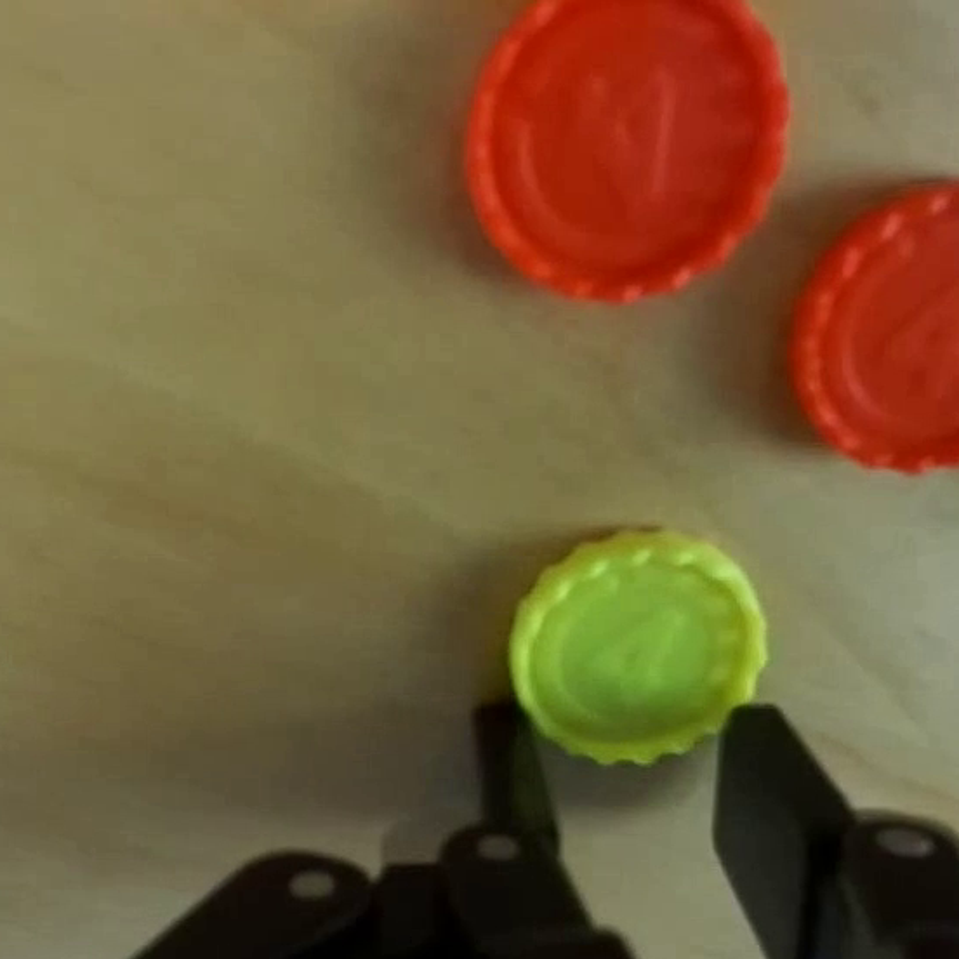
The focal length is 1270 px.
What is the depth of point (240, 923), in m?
0.114
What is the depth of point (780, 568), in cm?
16.1
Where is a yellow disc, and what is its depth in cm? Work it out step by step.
Pixel: (638, 643)
Edges: (508, 647), (767, 647)
Size in the image = 767 - 508 = 259 px
Real size ≈ 3.3 cm
Depth = focal length · real size / size in the image = 1270 · 3.3 / 259 = 16.2 cm
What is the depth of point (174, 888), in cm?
18.3
